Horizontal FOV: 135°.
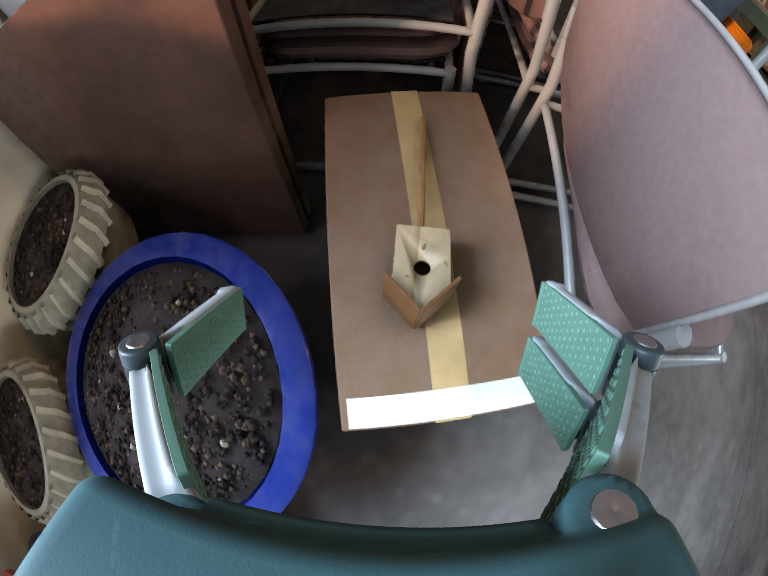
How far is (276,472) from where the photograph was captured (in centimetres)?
36.6

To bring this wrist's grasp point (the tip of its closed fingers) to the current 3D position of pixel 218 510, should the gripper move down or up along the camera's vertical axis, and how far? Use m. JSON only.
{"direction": "down", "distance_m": 0.018}

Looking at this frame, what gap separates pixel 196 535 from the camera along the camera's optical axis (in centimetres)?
3.0

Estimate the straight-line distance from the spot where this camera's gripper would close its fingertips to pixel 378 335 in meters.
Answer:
0.247

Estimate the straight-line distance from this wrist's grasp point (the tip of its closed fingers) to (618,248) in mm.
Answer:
250

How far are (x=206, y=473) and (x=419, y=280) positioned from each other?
0.391 meters

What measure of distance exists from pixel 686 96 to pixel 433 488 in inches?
33.13

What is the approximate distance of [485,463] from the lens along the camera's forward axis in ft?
2.291

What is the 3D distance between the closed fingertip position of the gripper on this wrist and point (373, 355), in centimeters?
24.7

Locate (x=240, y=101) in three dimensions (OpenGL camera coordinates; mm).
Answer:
(-214, 278, -398)

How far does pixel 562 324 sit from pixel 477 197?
369 millimetres

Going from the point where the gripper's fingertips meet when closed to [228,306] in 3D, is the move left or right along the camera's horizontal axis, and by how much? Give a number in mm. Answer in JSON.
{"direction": "left", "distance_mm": 82}

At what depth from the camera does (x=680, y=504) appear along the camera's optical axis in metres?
0.622

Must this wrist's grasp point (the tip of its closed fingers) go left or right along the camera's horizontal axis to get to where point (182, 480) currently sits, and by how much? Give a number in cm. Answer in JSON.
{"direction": "left", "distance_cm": 5.0}

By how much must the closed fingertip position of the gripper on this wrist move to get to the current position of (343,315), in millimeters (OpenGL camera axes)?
(-55, -18, -248)

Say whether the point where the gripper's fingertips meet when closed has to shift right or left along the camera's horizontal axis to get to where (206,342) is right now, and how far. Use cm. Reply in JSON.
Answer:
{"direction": "left", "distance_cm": 8.5}

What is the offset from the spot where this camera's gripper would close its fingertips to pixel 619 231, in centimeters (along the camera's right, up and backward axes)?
(22.7, 7.3, -8.1)

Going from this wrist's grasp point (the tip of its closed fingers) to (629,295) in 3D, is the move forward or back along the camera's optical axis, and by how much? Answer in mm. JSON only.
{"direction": "forward", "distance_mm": 73}

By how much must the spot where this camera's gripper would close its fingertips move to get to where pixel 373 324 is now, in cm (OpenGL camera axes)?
(-1.6, -2.9, -24.6)

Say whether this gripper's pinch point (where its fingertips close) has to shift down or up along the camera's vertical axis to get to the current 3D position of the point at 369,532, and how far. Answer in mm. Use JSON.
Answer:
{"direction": "down", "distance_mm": 20}
